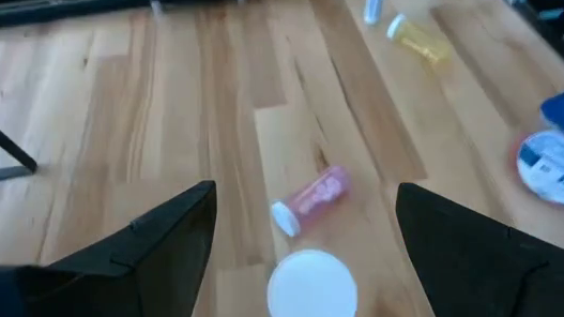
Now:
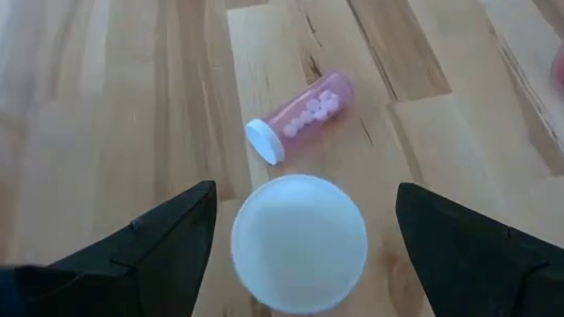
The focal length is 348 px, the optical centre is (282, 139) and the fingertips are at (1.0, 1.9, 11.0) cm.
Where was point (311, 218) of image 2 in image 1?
[321, 283]
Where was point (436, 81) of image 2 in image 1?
[416, 168]
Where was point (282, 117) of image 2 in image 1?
[298, 199]
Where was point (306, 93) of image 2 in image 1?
[316, 181]
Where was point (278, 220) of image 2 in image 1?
[300, 284]
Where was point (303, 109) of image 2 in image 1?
[314, 193]
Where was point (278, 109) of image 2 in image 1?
[296, 194]
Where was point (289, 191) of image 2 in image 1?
[304, 263]
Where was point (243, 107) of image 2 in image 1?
[269, 192]
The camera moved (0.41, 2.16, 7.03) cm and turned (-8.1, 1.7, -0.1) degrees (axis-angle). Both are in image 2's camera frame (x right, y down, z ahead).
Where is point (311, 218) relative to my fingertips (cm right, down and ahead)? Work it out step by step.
Match in image 1: (321, 283)
Lens distortion: small
With the camera's turn undone = (321, 283) rotated by (8.1, -1.7, 0.1) degrees = (309, 228)
Parallax in y = 228 - 218 = 10 px
Pixels from centre = 228 - 139 = 89 px
Depth = (focal length * move down - pixels from centre * move ahead) / parallax = (348 * 2.16 - 89 * 7.03) / 10 = (751.68 - 625.67) / 10 = 126.01 / 10 = 12.6 cm
Right of the camera = (x - centre x) * depth / focal length = (311 - 282) * 12.6 / 348 = 1.1 cm
Down from the camera = (y - centre y) * depth / focal length = (218 - 139) * 12.6 / 348 = 2.9 cm
Offset = (right, down, depth) - fingertips = (1.1, 2.9, 12.6) - (1.0, 1.9, 11.0) = (0.1, 1.0, 1.6) cm
If I closed now, would that point be between the fingertips? maybe
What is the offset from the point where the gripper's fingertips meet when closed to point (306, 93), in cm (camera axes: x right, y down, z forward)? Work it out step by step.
Match in image 1: (316, 181)
Lens distortion: small
With the camera's turn undone = (316, 181) rotated by (8.1, -1.7, 0.1) degrees = (305, 132)
Parallax in y = 132 - 93 = 39 px
Pixels from centre = 132 - 139 = -7 px
Depth = (focal length * move down - pixels from centre * move ahead) / parallax = (348 * 2.16 - (-7) * 7.03) / 39 = (751.68 - (-49.21)) / 39 = 800.89 / 39 = 20.5 cm
Right of the camera = (x - centre x) * depth / focal length = (306 - 282) * 20.5 / 348 = 1.4 cm
Down from the camera = (y - centre y) * depth / focal length = (93 - 139) * 20.5 / 348 = -2.7 cm
Offset = (right, down, depth) - fingertips = (1.4, -2.7, 20.5) - (1.0, 1.9, 11.0) = (0.4, -4.6, 9.5) cm
If I closed now, would that point be between the fingertips? no
